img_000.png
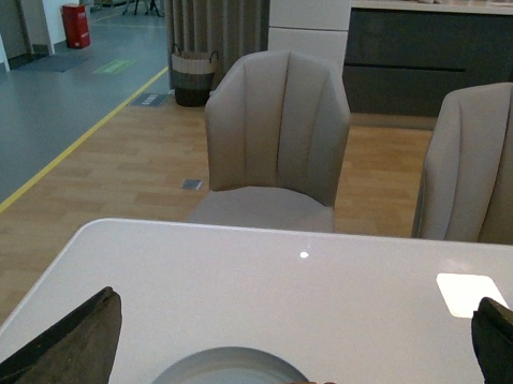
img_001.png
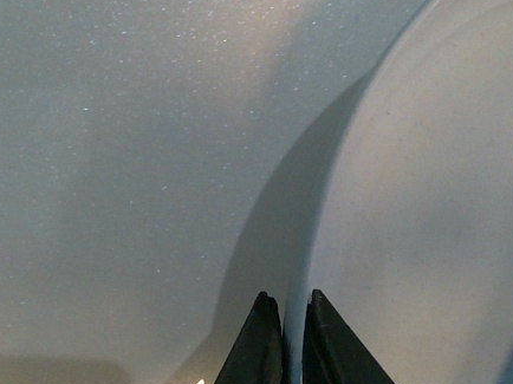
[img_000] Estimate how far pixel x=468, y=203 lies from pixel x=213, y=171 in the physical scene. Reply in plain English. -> Just about 70.9 cm.
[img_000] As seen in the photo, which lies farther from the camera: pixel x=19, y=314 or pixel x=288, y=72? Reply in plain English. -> It's pixel x=288, y=72.
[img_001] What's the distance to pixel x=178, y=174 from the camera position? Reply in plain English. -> Looks like 10.4 cm.
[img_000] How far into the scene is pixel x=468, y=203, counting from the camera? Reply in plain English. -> About 112.6 cm from the camera.
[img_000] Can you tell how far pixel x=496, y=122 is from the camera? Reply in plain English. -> Approximately 107.0 cm.
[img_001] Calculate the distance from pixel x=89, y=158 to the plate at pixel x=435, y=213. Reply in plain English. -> Straight line: 8.1 cm.
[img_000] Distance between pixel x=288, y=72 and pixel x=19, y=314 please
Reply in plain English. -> Straight line: 88.9 cm.
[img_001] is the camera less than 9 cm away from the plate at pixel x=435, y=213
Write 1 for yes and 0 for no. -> 0
